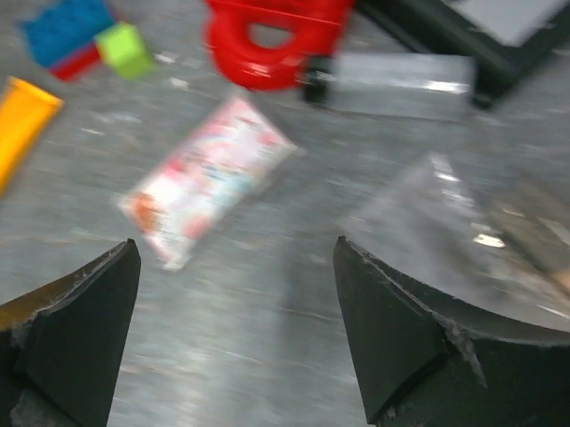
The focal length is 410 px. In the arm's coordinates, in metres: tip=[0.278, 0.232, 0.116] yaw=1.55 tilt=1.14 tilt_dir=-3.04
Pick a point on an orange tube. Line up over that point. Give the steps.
Orange tube: pixel (25, 108)
Going straight down, the gripper lands at: (281, 270)
Offset right in the picture ≈ -0.189 m
Offset up in the picture ≈ 0.123 m
Picture right, in the arm's axes = (cos(yaw), sin(yaw)) = (cos(1.55), sin(1.55)) = (0.021, 1.000)
Picture up, in the arm's axes = (-sin(yaw), cos(yaw)) = (-1.000, 0.021)
Move = offset right × picture right + offset up × picture up = -0.189 × (0.021, 1.000) + 0.123 × (-1.000, 0.021) = (-0.127, -0.186) m
Target = tip + move = (0.278, 0.232) + (-0.127, -0.186) = (0.151, 0.046) m
Distance to move = √((-0.127)² + (-0.186)²) = 0.225 m
Already lined up (within 0.02 m)? 0.225 ≥ 0.02, so no
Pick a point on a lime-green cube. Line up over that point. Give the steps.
Lime-green cube: pixel (119, 41)
Going straight down, the gripper lands at: (281, 270)
Offset right in the picture ≈ -0.104 m
Offset up in the picture ≈ 0.157 m
Picture right, in the arm's axes = (cos(yaw), sin(yaw)) = (cos(1.55), sin(1.55)) = (0.021, 1.000)
Picture up, in the arm's axes = (-sin(yaw), cos(yaw)) = (-1.000, 0.021)
Move = offset right × picture right + offset up × picture up = -0.104 × (0.021, 1.000) + 0.157 × (-1.000, 0.021) = (-0.159, -0.101) m
Target = tip + move = (0.278, 0.232) + (-0.159, -0.101) = (0.119, 0.131) m
Distance to move = √((-0.159)² + (-0.101)²) = 0.188 m
Already lined up (within 0.02 m)? 0.188 ≥ 0.02, so no
